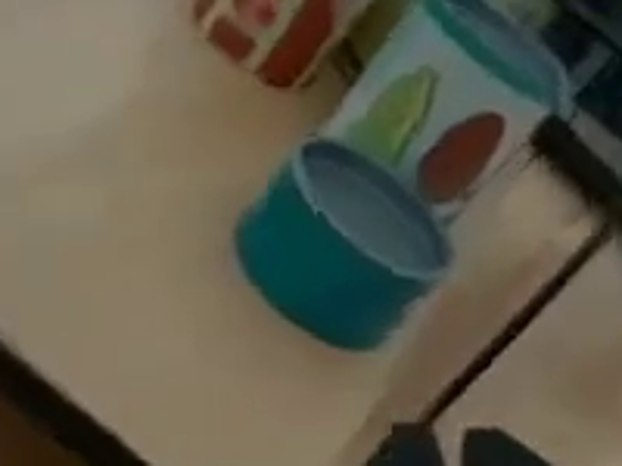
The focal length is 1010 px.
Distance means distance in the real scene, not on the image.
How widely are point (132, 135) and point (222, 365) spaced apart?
92mm

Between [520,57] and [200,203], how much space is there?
0.418 ft

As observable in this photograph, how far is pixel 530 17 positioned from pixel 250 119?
0.16m

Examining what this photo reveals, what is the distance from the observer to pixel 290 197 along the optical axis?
0.30m

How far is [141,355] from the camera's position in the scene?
0.25 meters

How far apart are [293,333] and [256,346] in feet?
0.06

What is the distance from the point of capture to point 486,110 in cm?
34.5

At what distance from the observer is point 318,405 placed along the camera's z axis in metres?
0.28

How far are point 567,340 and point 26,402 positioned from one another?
0.37m

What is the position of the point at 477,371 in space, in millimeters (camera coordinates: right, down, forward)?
(77, 64, 457)

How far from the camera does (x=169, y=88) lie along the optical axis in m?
0.36

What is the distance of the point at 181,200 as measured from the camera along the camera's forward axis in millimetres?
316

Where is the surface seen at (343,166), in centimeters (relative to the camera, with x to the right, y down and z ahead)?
(1.1, -2.1, 32.8)

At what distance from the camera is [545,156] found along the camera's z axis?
2.485 ft

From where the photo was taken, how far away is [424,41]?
1.139ft

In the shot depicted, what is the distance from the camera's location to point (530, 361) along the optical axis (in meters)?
0.49

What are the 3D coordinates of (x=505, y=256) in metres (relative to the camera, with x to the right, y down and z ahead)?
(0.111, 0.014, 0.571)
